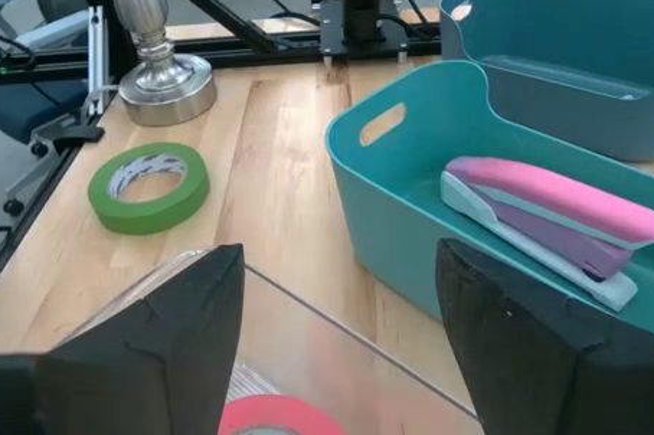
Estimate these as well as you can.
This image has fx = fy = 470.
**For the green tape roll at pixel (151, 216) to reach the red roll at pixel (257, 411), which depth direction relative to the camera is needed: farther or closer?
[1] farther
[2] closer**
[2] closer

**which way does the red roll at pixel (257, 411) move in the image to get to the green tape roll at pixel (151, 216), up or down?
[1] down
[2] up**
[2] up

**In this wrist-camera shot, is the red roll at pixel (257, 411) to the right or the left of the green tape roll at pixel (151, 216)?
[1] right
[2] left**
[1] right

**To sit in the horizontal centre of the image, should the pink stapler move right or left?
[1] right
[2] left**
[2] left

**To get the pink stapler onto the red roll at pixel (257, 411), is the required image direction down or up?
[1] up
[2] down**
[2] down

